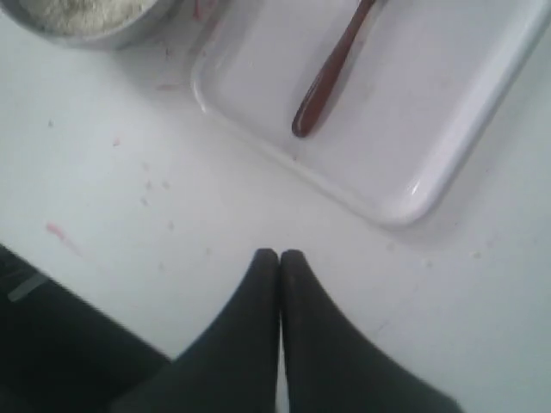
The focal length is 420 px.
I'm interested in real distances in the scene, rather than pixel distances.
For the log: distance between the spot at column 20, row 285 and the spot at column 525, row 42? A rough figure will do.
44 centimeters
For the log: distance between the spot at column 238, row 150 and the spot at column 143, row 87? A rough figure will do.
9 centimeters
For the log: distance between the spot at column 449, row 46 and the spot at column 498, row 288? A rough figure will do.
18 centimeters
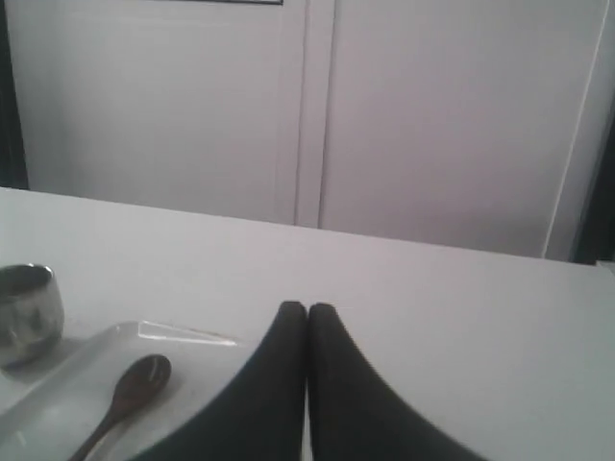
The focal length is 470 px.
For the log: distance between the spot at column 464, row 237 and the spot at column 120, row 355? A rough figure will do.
66 centimeters
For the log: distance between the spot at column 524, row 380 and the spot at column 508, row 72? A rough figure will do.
54 centimeters
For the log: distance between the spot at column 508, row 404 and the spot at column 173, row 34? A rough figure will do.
84 centimeters
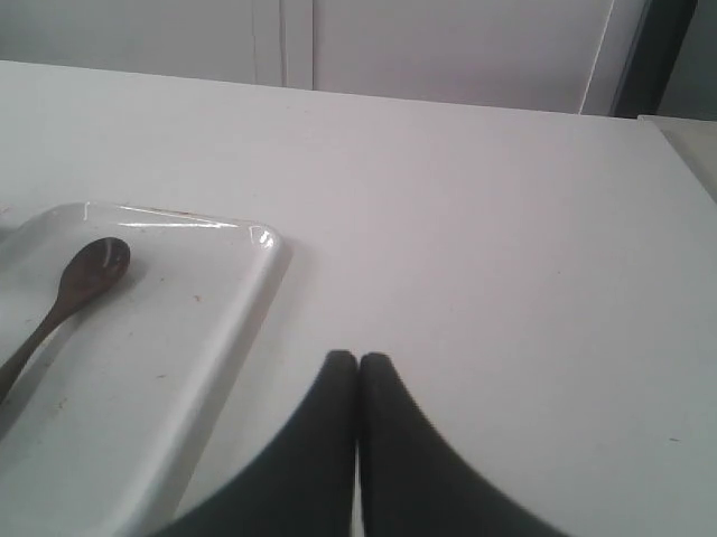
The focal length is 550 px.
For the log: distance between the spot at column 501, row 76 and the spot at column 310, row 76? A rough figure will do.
29 centimeters
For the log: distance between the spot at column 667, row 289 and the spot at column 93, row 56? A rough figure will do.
90 centimeters
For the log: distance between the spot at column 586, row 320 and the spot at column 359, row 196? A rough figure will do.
23 centimeters
